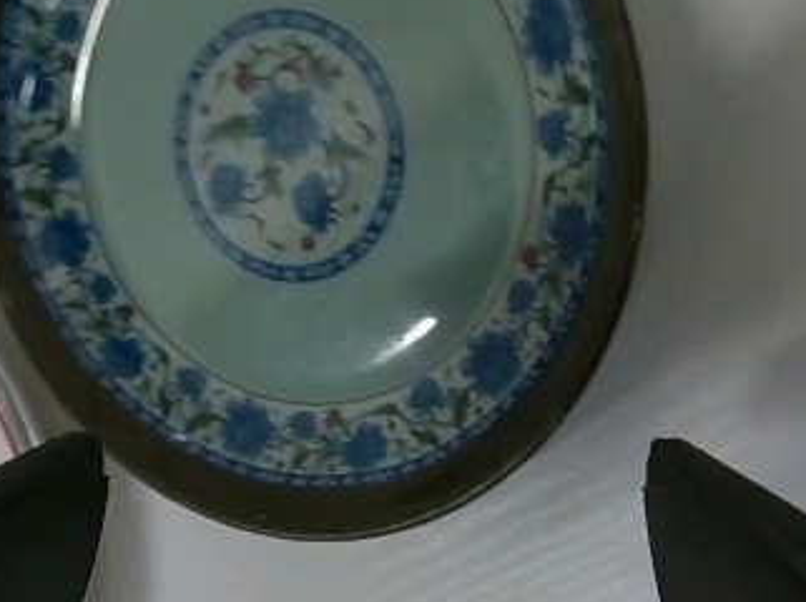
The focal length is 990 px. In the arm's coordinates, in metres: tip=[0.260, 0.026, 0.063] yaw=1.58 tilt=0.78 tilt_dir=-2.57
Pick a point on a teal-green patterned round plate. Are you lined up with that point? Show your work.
Teal-green patterned round plate: pixel (307, 126)
Spot straight below the gripper: (481, 391)
Offset right in the picture: about -0.039 m
Offset up in the picture: about 0.048 m
Picture right, in the arm's axes = (cos(yaw), sin(yaw)) = (cos(1.58), sin(1.58)) = (-0.009, 1.000)
Picture up, in the arm's axes = (-sin(yaw), cos(yaw)) = (-1.000, -0.009)
Move = offset right * picture right + offset up * picture up = -0.039 * (-0.009, 1.000) + 0.048 * (-1.000, -0.009) = (-0.048, -0.039) m
Goal = tip + move = (0.260, 0.026) + (-0.048, -0.039) = (0.212, -0.013) m
Length of the move = sqrt((-0.048)^2 + (-0.039)^2) = 0.062 m
Lined up (within 0.02 m)? 0.062 >= 0.02, so no
